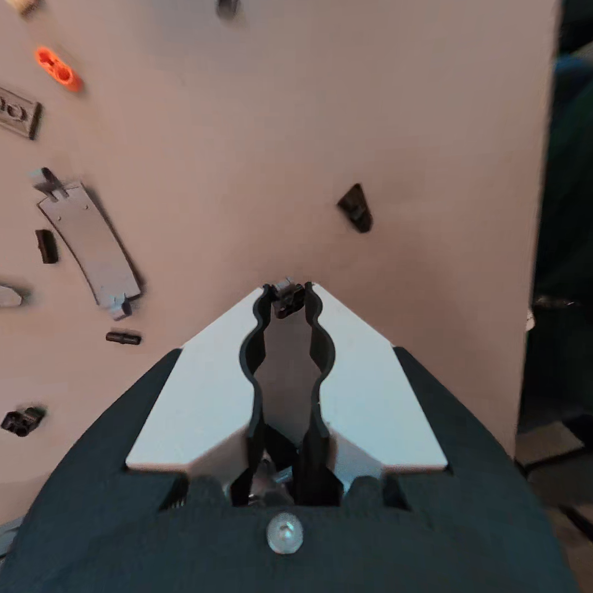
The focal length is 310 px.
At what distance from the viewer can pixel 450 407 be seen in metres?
0.074

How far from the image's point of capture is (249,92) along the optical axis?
14.9 centimetres

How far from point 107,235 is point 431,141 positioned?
0.547 ft

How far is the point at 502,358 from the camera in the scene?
194 millimetres

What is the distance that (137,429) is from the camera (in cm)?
6.6

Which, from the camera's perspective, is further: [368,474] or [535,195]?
[535,195]

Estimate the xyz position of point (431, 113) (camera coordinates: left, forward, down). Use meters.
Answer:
(-0.066, 0.162, -0.089)

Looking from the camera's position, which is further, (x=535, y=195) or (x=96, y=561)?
(x=535, y=195)

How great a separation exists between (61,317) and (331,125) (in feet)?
0.549

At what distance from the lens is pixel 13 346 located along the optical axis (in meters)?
0.155

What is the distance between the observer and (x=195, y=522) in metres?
0.047

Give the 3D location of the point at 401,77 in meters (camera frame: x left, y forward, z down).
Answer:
(-0.050, 0.157, -0.102)

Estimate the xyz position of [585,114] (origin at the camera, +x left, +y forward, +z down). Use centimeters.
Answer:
(-23.9, 27.6, -14.8)

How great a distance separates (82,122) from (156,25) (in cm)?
5.2

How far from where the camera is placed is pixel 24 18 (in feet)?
0.437

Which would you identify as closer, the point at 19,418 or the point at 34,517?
the point at 34,517

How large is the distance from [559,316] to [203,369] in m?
0.322

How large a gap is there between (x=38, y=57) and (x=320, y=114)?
11.9 centimetres

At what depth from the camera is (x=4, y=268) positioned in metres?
0.148

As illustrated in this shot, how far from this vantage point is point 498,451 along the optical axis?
0.210 ft

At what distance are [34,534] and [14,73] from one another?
17.8cm
